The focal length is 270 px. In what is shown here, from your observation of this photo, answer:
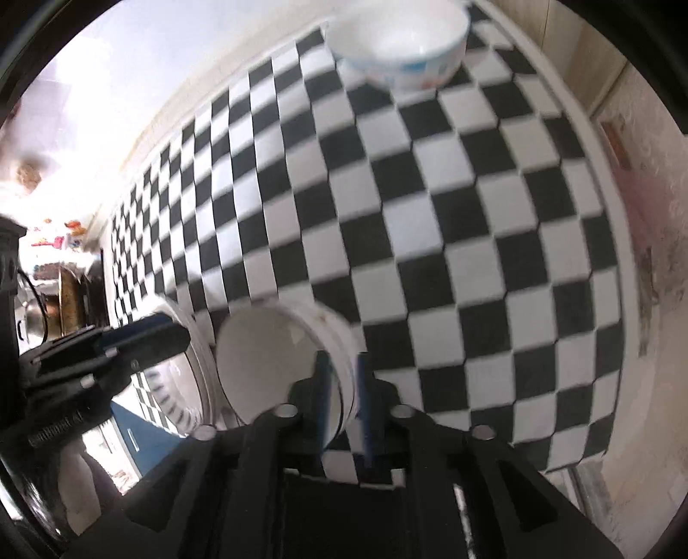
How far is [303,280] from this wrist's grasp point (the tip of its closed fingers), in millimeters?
107

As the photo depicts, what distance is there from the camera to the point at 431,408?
0.185 meters

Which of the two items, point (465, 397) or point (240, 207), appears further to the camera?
point (240, 207)

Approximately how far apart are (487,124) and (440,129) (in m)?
0.038

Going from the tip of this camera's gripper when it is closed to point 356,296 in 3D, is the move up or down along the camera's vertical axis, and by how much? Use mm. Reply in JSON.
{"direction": "up", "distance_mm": 31}

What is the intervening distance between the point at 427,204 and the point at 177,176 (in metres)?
0.328

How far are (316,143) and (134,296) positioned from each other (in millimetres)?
447

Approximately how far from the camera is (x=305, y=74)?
19.2 cm

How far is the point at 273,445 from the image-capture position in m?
0.061

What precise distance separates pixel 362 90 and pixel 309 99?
5.2cm

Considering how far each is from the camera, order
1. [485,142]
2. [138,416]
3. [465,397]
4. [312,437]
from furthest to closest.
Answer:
1. [138,416]
2. [465,397]
3. [485,142]
4. [312,437]

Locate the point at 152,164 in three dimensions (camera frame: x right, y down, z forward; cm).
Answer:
(-32.4, -21.8, 32.7)

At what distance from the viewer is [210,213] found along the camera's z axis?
263 millimetres

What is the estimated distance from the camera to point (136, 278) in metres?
0.379

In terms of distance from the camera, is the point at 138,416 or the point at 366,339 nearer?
the point at 366,339

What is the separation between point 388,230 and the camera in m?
0.185

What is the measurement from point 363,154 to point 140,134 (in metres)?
0.420

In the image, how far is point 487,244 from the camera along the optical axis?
6.15 inches

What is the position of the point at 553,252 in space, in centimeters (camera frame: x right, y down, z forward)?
(14.8, -2.6, 13.5)

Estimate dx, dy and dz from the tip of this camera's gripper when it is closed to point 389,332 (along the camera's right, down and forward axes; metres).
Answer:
(0.037, -0.005, 0.065)

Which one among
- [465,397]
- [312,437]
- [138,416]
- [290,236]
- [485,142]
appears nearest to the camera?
[312,437]

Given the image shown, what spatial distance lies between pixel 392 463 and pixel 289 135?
0.820 ft

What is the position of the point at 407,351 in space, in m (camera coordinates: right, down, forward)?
(0.051, 0.047, 0.190)

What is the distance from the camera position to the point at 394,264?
18.7 cm

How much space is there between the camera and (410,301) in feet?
0.606

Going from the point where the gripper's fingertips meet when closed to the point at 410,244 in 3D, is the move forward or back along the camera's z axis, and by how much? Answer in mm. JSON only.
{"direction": "forward", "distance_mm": 50}

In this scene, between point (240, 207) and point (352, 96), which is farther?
point (240, 207)
